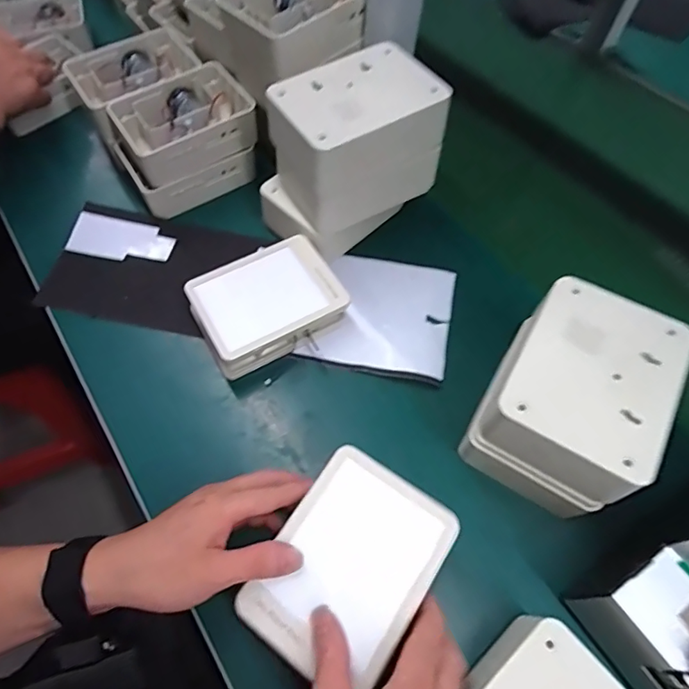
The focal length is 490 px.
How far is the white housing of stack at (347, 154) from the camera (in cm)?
48.4
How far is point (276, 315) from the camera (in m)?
0.476
